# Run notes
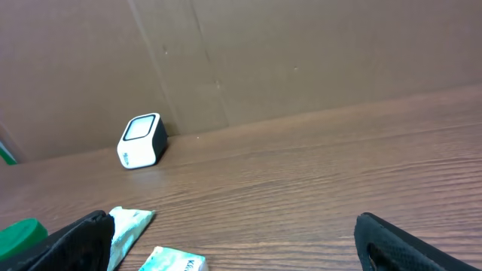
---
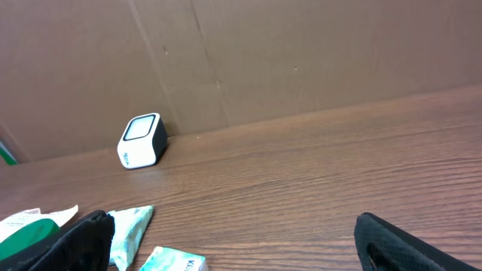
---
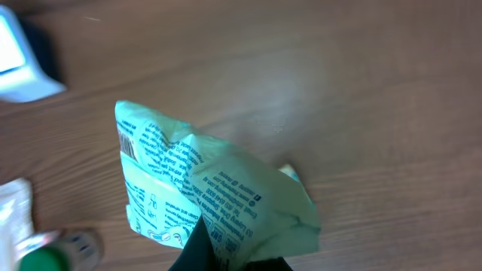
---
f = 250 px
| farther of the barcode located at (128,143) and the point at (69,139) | the point at (69,139) |
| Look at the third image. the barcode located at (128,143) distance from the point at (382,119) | 344mm |
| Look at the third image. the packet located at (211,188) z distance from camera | 80mm |
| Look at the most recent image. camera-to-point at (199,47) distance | 384mm |
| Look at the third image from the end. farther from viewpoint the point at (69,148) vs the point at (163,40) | the point at (69,148) |
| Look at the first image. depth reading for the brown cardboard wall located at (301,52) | 547mm |
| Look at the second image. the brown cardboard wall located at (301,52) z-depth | 548mm |
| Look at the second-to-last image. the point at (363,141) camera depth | 441mm |
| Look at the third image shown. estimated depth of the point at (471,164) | 327mm |
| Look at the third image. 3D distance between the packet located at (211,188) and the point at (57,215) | 466mm |
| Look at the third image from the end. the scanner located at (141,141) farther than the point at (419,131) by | 130mm |
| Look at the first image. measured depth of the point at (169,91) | 644mm |
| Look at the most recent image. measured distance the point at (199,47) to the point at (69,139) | 271mm |
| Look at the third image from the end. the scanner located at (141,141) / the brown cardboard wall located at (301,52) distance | 412mm |
